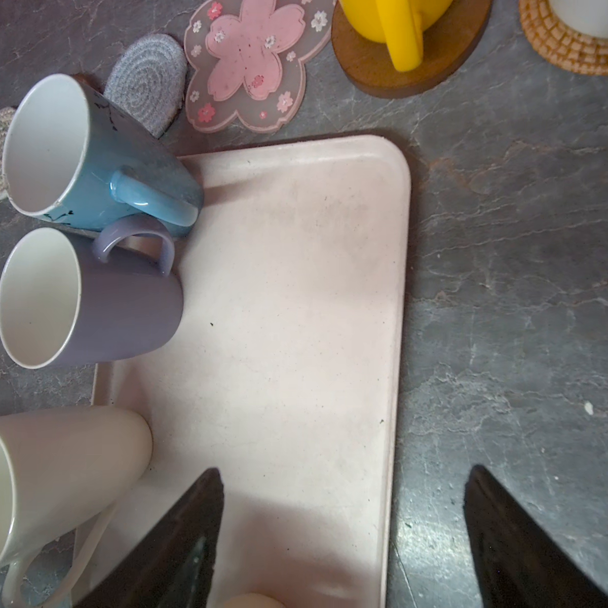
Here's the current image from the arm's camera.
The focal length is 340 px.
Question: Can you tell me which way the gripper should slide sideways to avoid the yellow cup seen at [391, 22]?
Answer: left

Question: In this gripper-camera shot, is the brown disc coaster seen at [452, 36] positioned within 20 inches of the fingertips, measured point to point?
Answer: yep

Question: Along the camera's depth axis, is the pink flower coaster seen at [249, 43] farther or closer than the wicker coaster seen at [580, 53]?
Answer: farther

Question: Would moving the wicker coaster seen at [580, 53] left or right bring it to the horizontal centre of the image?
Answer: left

